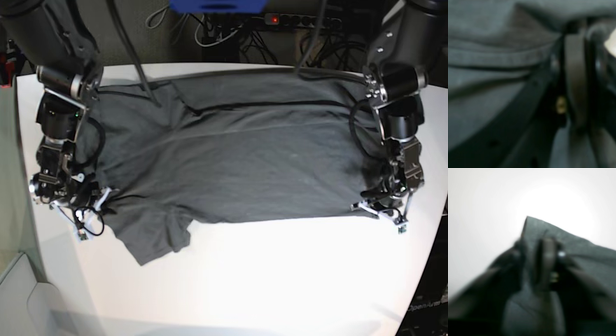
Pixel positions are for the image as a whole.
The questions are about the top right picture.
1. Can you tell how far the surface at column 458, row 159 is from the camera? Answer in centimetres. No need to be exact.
6 cm
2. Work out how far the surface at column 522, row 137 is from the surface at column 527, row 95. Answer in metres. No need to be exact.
0.02 m
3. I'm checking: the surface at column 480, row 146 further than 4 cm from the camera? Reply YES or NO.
YES
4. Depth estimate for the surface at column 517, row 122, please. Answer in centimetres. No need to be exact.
7 cm
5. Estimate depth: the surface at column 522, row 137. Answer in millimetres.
63 mm
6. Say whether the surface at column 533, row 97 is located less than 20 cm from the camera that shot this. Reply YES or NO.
YES
